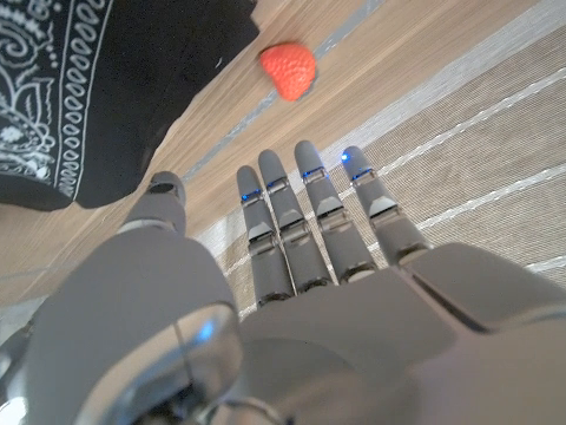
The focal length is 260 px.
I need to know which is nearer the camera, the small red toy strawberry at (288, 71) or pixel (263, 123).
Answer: The small red toy strawberry at (288, 71), I think.
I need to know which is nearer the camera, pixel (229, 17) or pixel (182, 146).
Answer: Pixel (229, 17), I think.
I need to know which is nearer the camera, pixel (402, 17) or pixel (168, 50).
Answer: Pixel (168, 50), I think.
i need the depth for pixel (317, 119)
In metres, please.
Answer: Somewhere near 0.409 m.
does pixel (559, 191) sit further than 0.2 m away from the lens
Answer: Yes
